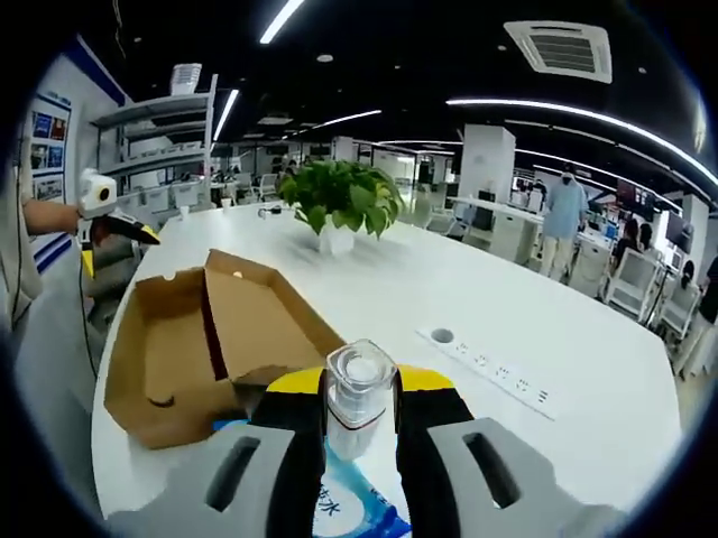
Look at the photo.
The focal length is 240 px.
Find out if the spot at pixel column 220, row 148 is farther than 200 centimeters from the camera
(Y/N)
Y
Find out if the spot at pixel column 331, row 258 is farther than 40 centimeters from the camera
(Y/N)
Y
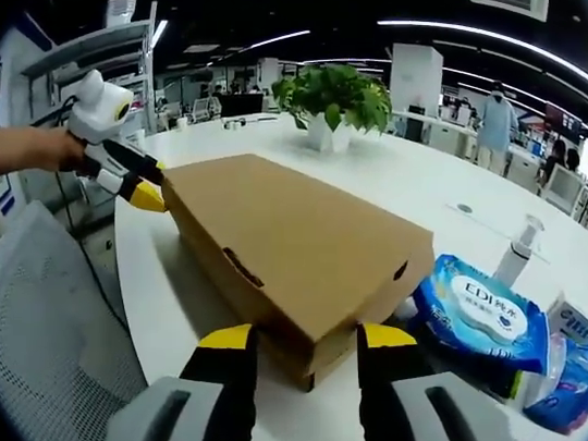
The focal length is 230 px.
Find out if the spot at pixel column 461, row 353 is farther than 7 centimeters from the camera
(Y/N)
Y
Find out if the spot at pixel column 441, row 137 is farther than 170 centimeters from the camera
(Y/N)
Y
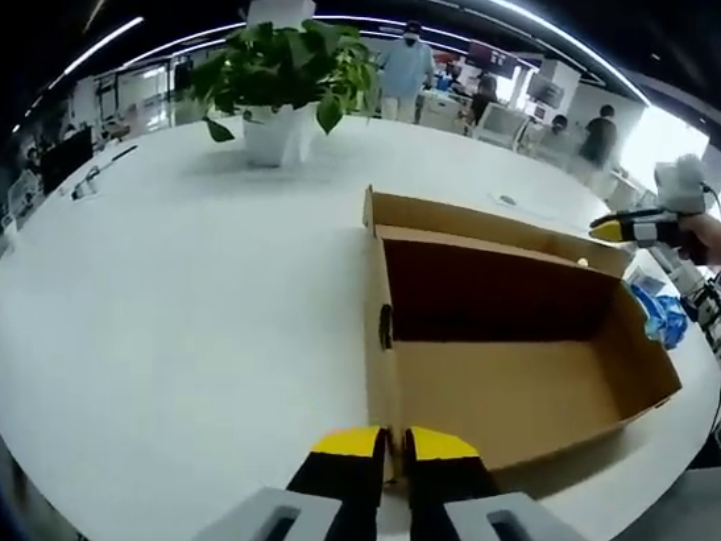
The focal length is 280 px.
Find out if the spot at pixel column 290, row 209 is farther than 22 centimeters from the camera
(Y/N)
Y
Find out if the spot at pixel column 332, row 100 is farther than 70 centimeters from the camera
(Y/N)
N
